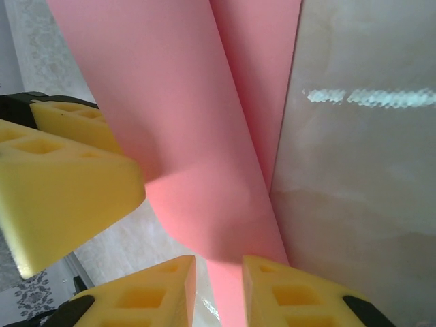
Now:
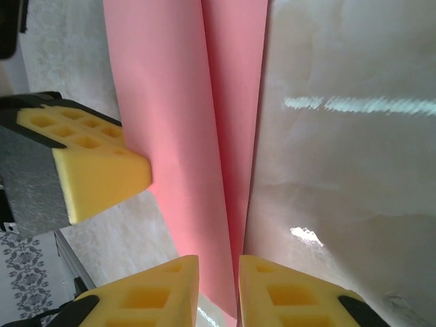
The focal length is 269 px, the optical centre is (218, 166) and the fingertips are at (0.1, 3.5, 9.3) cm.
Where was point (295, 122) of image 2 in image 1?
[309, 119]
